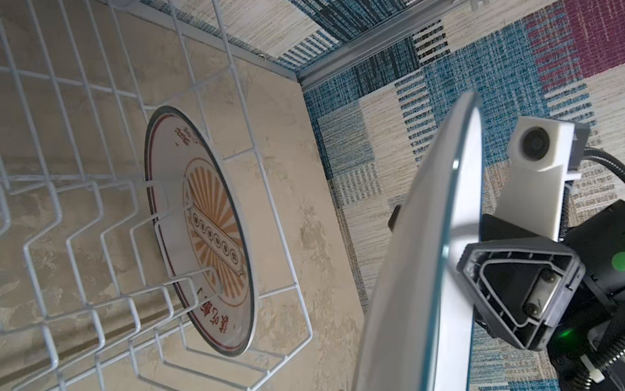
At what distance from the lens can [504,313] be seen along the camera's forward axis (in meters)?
0.181

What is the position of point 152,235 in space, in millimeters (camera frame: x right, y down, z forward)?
(-164, 41, 386)

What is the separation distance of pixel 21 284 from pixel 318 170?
19.60 inches

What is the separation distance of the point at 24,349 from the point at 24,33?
0.252 metres

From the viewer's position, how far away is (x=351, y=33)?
27.57 inches

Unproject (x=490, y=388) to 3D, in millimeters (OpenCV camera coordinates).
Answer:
(366, 371, 627)

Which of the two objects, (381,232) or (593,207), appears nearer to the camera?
(593,207)

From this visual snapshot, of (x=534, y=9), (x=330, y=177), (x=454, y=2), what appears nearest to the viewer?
(x=534, y=9)

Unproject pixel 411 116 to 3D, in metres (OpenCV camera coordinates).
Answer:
(0.207, -0.150, 0.692)

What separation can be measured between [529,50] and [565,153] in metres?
0.476

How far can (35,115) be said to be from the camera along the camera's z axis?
335 millimetres

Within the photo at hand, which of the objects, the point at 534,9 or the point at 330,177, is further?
the point at 330,177

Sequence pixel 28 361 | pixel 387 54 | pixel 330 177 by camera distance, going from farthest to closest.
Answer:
pixel 330 177 > pixel 387 54 > pixel 28 361

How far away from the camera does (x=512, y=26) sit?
1.920 ft

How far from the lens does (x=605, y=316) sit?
0.242 m

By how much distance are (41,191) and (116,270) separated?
0.084 m

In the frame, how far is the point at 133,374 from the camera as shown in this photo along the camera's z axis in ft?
1.078

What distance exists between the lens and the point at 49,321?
292 mm

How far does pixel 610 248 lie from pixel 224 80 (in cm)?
52.2

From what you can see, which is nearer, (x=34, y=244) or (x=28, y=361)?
(x=28, y=361)

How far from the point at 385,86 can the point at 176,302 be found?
0.552 metres

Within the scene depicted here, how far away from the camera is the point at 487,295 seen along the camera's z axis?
17.3 centimetres

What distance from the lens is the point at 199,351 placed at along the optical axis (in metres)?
0.382
